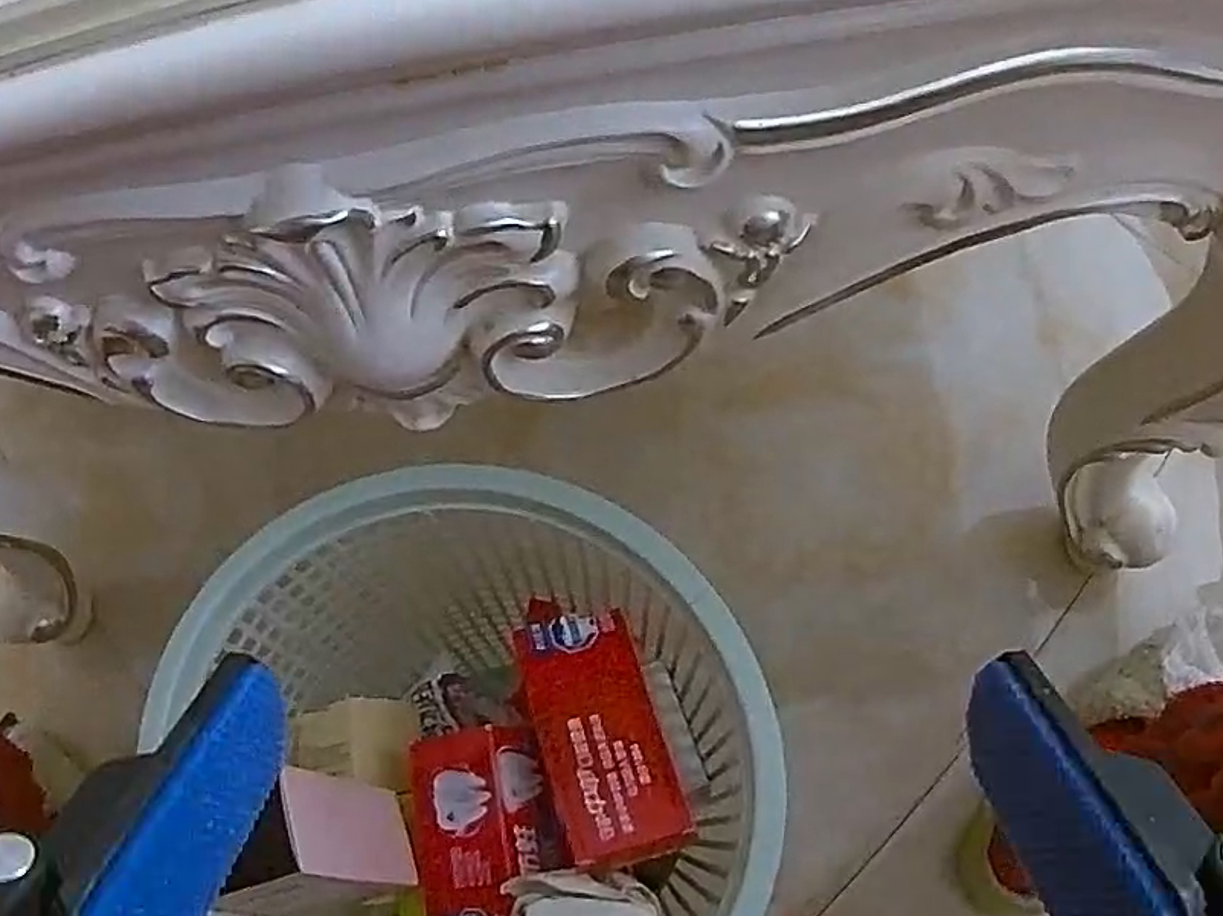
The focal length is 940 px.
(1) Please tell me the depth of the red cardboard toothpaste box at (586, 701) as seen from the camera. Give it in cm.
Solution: 35.2
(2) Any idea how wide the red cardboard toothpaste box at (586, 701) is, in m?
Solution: 0.048
